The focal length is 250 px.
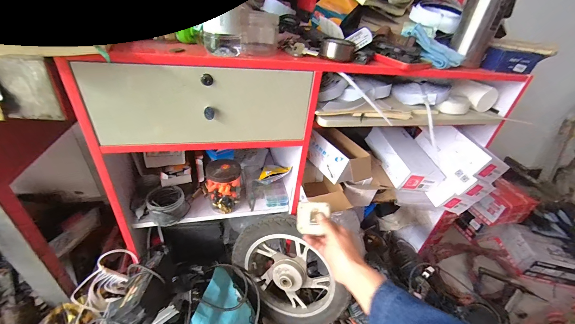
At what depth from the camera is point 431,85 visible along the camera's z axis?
63.9cm

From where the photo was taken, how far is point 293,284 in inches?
26.75

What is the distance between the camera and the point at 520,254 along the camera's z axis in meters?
1.11

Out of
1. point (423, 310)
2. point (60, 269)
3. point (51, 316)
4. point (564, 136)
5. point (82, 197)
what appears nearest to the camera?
point (423, 310)

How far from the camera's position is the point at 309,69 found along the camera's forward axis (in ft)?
1.56

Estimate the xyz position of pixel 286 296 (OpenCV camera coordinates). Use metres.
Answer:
(-0.002, 0.410, 0.759)

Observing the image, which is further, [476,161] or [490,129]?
[490,129]

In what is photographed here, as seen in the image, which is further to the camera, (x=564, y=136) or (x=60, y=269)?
(x=564, y=136)

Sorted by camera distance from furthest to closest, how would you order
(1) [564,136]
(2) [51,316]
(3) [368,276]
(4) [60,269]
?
(1) [564,136]
(4) [60,269]
(2) [51,316]
(3) [368,276]

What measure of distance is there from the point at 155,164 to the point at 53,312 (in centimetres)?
43.1

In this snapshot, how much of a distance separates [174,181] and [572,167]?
7.532ft

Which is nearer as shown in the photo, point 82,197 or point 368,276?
point 368,276

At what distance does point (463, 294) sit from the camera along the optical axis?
95.0 centimetres

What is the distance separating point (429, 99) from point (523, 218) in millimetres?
995

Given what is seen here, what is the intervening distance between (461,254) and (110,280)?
1367 mm

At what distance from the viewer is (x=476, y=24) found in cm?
56.5

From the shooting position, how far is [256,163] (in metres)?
0.84

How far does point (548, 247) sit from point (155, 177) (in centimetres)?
157.8

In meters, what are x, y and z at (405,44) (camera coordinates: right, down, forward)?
(0.256, -0.254, 0.537)

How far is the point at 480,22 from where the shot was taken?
1.828 ft

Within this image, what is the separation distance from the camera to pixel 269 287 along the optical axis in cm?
76.7

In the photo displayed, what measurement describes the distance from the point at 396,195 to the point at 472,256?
2.352ft

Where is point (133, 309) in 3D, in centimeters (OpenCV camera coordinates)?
(-32.0, 30.6, 51.7)
